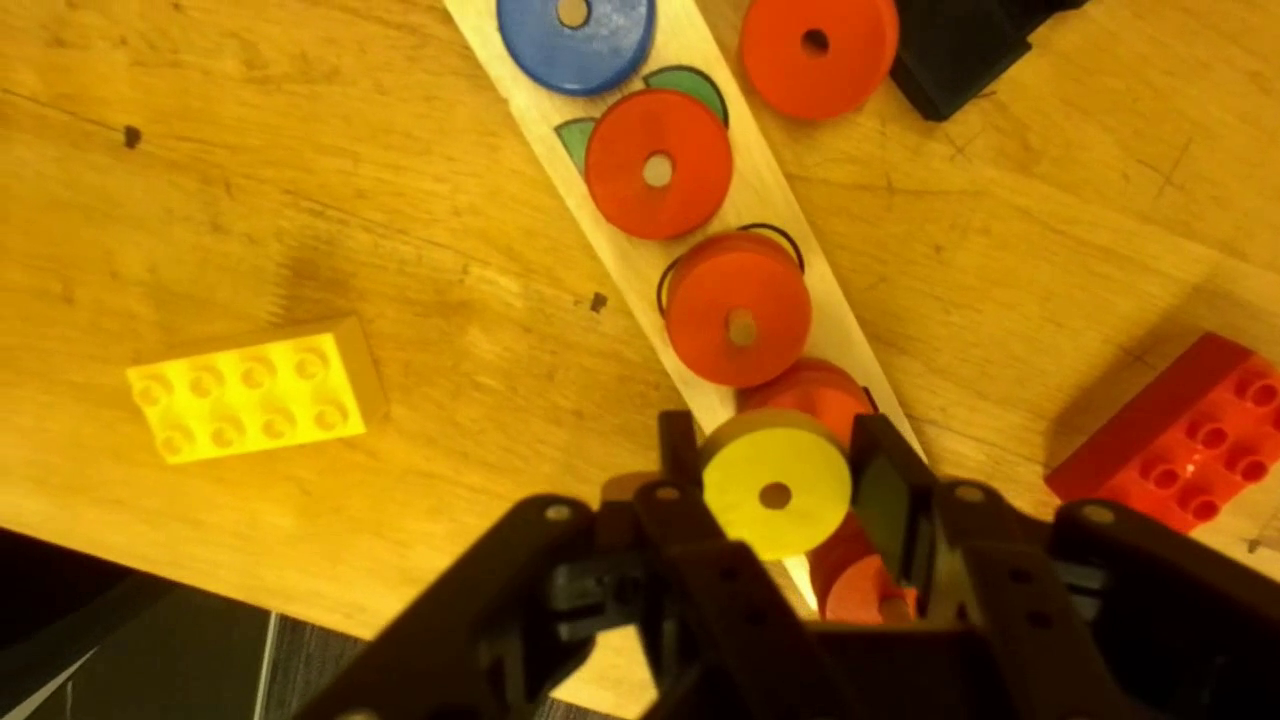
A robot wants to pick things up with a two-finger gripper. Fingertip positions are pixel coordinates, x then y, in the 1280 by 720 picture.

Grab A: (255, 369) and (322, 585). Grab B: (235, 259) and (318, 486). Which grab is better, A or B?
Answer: B

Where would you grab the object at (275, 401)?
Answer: [[240, 295], [303, 458]]

